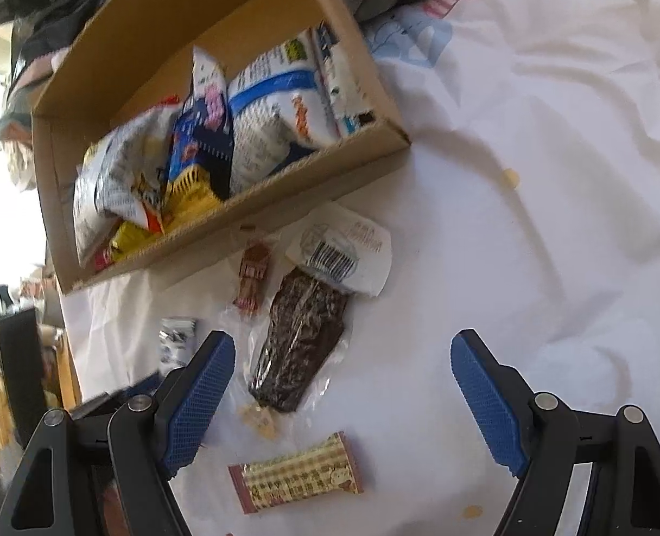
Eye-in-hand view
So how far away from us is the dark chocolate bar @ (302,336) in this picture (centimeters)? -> Maybe 19.2 centimeters.
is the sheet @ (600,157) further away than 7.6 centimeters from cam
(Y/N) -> Y
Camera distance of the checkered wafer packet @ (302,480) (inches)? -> Depth: 6.8 inches.
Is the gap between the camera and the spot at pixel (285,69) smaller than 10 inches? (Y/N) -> Y
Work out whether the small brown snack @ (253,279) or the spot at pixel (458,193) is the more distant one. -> Farther: the small brown snack @ (253,279)
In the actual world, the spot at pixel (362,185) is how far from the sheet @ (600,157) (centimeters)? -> Somewhere around 14.1 centimeters.
